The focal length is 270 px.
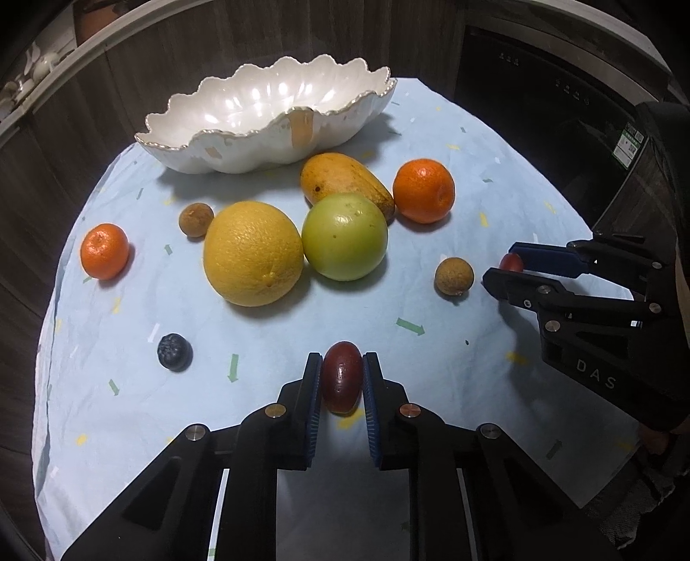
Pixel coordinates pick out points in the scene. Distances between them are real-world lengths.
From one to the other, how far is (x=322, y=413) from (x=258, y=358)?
43 mm

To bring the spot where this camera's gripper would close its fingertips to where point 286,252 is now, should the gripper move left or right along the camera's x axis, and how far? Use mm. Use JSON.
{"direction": "left", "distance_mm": 26}

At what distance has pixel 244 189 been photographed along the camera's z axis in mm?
205

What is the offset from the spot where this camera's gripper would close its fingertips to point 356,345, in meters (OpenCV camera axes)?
(0.008, -0.008, 0.004)

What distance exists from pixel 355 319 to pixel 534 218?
0.186 m

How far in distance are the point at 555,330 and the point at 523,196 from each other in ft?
0.588

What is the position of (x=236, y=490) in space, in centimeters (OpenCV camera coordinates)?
(-2.3, 4.3, 4.2)

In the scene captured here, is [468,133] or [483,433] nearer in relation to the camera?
[483,433]

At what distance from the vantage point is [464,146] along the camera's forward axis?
0.236m

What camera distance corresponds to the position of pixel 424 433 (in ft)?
0.208

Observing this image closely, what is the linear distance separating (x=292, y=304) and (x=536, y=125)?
672mm

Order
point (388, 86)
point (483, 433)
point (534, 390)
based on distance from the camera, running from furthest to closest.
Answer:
point (388, 86) → point (534, 390) → point (483, 433)

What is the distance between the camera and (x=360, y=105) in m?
0.165

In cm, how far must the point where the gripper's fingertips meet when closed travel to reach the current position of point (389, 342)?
2.7

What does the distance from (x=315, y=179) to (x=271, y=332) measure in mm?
103

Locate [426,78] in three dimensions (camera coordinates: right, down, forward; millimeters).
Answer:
(261, -662, 585)

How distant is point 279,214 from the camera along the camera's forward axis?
0.416ft

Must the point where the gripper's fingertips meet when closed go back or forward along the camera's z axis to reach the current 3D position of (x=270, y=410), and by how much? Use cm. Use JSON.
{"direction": "back", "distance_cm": 5.6}

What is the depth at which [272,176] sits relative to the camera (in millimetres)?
211

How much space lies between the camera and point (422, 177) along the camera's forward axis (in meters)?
0.150

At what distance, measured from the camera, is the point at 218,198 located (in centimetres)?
20.0

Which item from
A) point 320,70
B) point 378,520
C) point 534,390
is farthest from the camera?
point 320,70

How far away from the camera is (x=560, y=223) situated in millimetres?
179

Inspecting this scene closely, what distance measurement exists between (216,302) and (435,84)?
0.884 m

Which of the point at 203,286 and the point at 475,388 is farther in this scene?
the point at 203,286

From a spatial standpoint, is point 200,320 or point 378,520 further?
point 200,320

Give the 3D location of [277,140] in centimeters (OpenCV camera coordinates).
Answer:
(-4.6, -11.0, 16.3)
